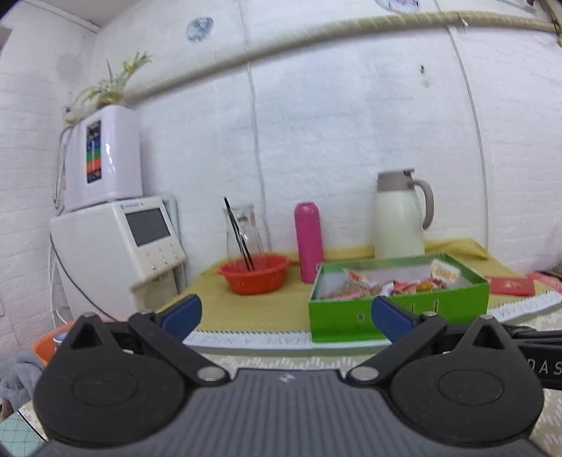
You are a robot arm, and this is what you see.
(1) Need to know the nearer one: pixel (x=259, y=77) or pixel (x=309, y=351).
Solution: pixel (x=309, y=351)
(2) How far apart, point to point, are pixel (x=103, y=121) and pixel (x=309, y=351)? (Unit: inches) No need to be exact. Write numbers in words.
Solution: thirty inches
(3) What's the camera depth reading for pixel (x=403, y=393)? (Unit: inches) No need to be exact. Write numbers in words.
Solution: two inches
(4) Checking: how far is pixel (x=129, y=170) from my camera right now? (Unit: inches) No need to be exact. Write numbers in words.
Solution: twenty-six inches
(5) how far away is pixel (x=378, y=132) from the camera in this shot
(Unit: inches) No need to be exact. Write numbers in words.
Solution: twenty-six inches
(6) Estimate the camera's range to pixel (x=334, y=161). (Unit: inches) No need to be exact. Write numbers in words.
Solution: twenty-seven inches
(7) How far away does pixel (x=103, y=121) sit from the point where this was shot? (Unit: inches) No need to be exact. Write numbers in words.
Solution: twenty-two inches
